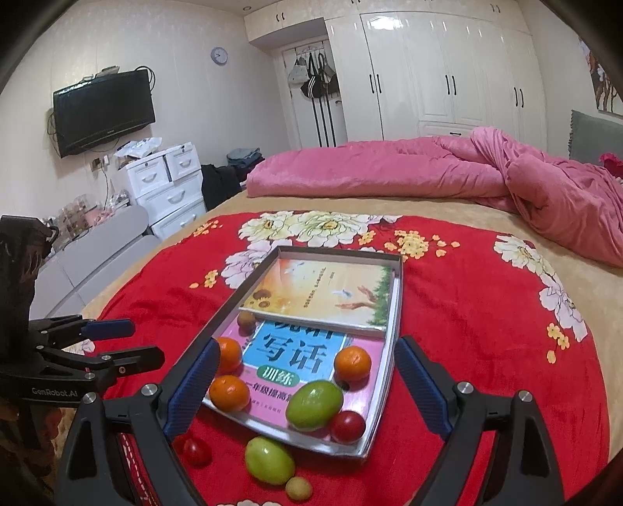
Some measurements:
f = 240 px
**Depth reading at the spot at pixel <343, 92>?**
I'd estimate 79.1 in.

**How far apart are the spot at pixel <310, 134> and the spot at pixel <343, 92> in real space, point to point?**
It's about 42.7 in.

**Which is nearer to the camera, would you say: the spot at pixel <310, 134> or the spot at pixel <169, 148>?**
The closer one is the spot at pixel <169, 148>.

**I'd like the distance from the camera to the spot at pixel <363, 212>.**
Estimated at 23.5 in.

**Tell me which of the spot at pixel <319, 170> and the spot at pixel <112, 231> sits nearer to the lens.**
the spot at pixel <319, 170>

